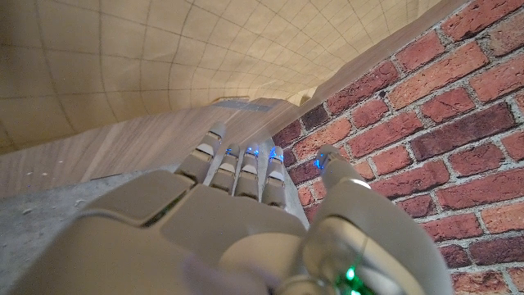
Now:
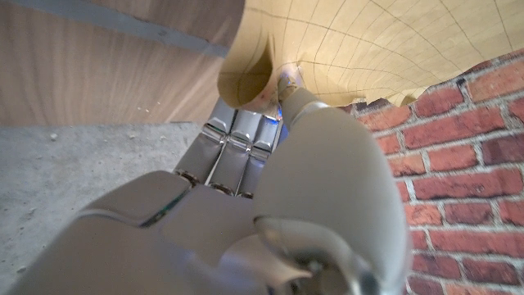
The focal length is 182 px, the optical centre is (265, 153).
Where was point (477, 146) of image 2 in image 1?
[408, 146]
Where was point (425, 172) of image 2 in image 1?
[374, 176]
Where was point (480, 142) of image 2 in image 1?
[409, 143]
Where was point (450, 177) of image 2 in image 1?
[395, 177]
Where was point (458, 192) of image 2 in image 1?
[404, 190]
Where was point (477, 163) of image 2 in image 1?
[411, 161]
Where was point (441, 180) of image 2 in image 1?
[388, 181]
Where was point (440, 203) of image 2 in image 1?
[393, 202]
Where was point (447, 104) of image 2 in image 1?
[377, 114]
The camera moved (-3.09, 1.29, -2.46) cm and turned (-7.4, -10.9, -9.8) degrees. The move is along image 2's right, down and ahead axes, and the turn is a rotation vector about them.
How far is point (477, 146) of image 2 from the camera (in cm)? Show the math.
Match in image 1: (408, 146)
Lens distortion: small
Corrected for the turn = (408, 146) rotated by (7.4, 10.9, 9.8) degrees = (477, 152)
Parallax in y = 152 − 146 = 6 px, too small to triangulate
Depth by eye ≈ 43.6 cm
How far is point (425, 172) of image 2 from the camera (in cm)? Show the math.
Match in image 1: (374, 176)
Lens distortion: small
Corrected for the turn = (374, 176) rotated by (7.4, 10.9, 9.8) degrees = (421, 178)
Parallax in y = 178 − 172 = 6 px, too small to triangulate
Depth by eye ≈ 50.6 cm
